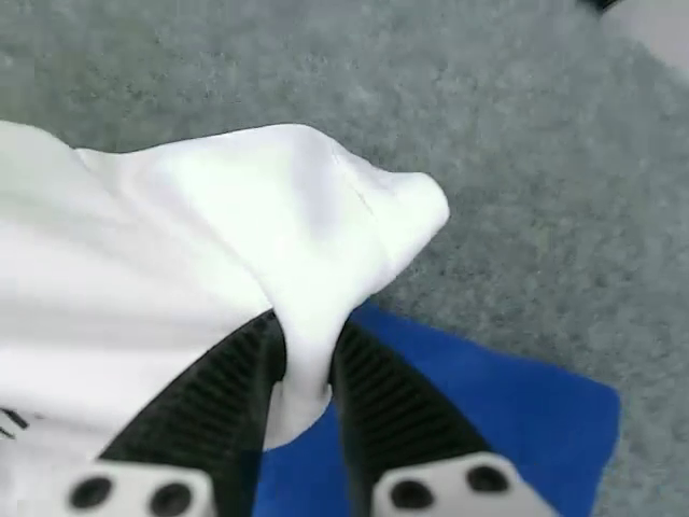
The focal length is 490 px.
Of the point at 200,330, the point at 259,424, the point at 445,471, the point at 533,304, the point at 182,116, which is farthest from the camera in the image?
the point at 533,304

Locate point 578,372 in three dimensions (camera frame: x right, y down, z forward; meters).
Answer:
(0.137, 0.068, 0.281)

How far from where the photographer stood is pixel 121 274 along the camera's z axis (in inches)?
5.61

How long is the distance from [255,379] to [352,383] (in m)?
0.02

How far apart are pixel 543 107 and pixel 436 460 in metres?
0.25

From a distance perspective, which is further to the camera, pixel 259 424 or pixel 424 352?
pixel 424 352

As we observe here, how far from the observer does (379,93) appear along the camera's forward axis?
0.26 metres

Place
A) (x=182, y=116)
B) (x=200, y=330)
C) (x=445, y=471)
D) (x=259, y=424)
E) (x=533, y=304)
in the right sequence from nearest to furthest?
(x=445, y=471) < (x=259, y=424) < (x=200, y=330) < (x=182, y=116) < (x=533, y=304)

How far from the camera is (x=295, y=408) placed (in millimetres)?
135

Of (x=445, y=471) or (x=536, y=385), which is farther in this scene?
(x=536, y=385)

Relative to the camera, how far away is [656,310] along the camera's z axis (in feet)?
0.96

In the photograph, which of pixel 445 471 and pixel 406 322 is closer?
pixel 445 471

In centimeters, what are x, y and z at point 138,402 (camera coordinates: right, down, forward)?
(-5.6, 4.2, 13.7)

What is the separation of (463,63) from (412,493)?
0.795ft

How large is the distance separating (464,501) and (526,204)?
229mm

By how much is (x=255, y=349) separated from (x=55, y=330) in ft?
0.21

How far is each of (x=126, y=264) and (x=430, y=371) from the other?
15.4 centimetres

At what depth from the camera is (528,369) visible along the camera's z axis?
25.1 cm

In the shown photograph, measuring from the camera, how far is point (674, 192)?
0.977 ft

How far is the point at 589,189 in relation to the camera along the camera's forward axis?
0.28 m

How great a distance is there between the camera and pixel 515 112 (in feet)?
0.89

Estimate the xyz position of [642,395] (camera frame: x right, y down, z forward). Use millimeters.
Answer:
(180, 85, 291)

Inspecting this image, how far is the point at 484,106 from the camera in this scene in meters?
0.27
